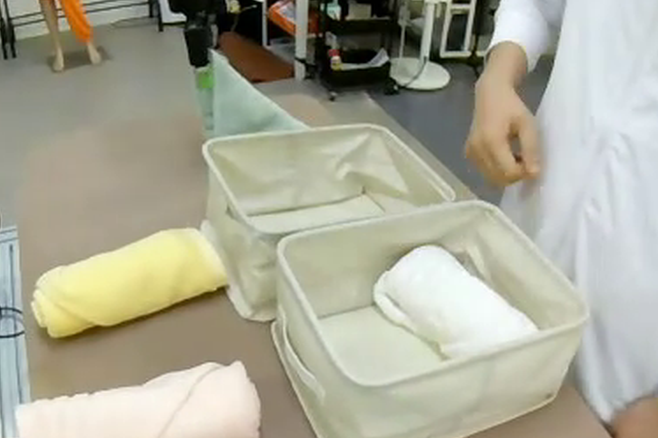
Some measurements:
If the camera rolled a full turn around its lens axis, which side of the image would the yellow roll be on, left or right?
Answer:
left
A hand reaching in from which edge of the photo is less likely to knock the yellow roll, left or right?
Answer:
right
